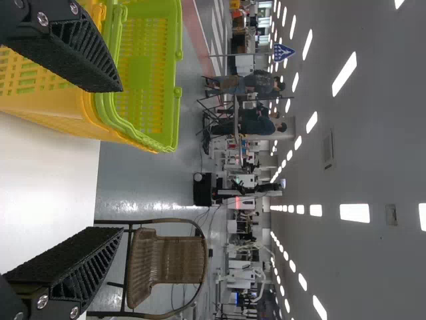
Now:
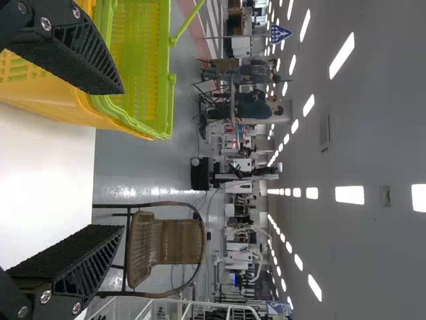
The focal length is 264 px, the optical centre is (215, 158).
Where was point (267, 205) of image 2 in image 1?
[270, 221]
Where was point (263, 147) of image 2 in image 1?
[266, 162]
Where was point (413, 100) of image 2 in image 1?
[417, 118]
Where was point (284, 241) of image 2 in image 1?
[287, 259]
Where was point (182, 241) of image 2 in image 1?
[184, 258]
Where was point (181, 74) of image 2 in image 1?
[186, 91]
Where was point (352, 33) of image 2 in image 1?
[354, 53]
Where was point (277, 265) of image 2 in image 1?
[280, 285]
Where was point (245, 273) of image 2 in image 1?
[248, 293]
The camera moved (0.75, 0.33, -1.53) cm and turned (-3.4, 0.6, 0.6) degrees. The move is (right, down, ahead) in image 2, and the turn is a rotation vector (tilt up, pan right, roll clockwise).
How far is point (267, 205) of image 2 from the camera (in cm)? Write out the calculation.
In image 1: (270, 221)
Lens distortion: small
Corrected for the turn = (270, 221) rotated by (3.4, -0.6, -0.6) degrees = (267, 204)
Parallax in y = 204 - 205 = -1 px, too small to triangulate
Estimated depth ≈ 880.7 cm
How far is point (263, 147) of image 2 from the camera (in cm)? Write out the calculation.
In image 1: (266, 162)
Lens distortion: small
Corrected for the turn = (266, 162) rotated by (3.4, -0.6, -0.6) degrees = (263, 146)
Parallax in y = 146 - 147 = -1 px, too small to triangulate
Estimated depth ≈ 895.3 cm
